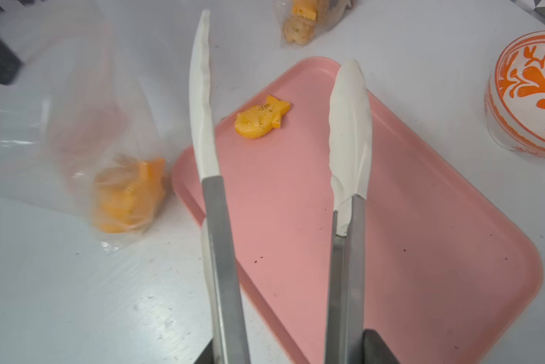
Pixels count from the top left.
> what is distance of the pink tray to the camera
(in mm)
236
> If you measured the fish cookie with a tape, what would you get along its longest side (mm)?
68
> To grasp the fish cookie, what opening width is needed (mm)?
32
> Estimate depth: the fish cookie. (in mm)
280
